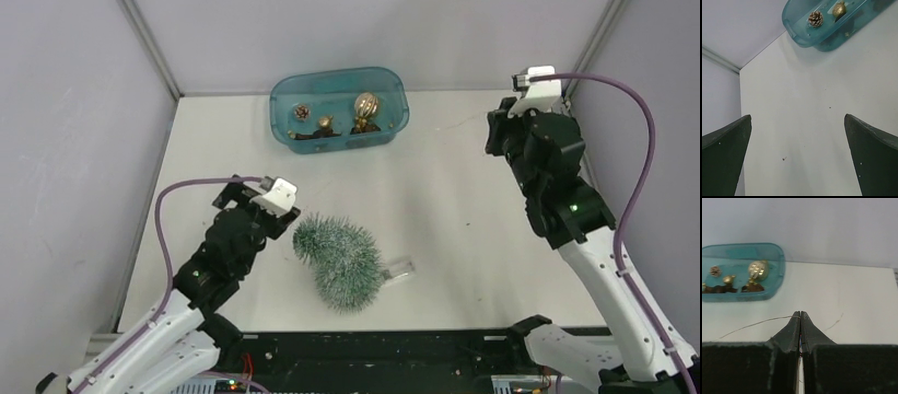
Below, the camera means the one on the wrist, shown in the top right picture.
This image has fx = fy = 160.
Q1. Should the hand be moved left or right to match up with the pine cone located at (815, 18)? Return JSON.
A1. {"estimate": "right"}

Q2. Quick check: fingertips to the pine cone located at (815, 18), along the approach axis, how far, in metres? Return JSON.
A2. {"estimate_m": 0.394}

